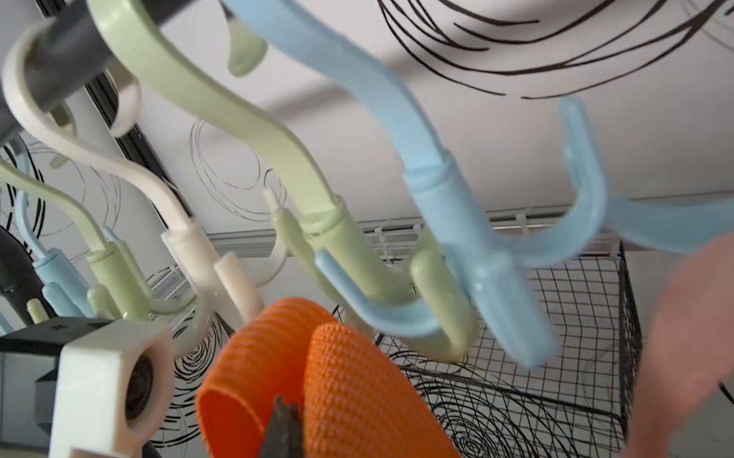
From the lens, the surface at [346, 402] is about 9.2 centimeters away.
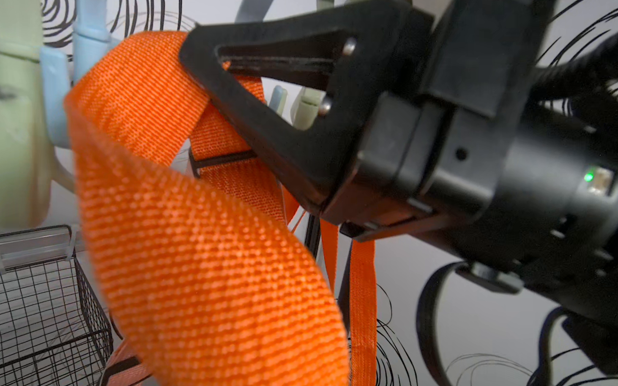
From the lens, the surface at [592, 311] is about 9.6 centimeters away.
